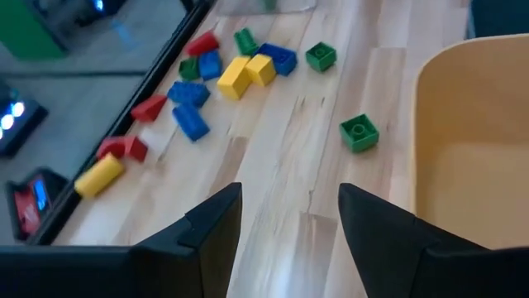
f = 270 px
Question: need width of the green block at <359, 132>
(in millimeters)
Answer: around 36 mm

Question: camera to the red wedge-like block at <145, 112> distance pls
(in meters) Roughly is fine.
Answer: around 0.42 m

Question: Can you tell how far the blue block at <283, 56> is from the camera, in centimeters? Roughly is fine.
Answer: around 40 cm

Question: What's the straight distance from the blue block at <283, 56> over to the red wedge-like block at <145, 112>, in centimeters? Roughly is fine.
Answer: around 23 cm

